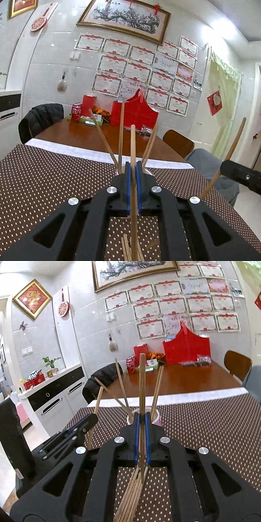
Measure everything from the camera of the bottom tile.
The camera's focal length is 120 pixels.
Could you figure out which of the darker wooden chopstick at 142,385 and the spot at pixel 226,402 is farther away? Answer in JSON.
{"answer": "spot at pixel 226,402"}
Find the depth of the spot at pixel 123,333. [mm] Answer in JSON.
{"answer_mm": 1219}
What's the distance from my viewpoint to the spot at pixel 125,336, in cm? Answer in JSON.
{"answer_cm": 122.4}
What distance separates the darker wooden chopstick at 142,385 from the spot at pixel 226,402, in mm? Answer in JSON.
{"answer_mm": 433}
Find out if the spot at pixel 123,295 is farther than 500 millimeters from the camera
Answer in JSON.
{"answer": true}
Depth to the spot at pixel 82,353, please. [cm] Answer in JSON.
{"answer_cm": 149.3}
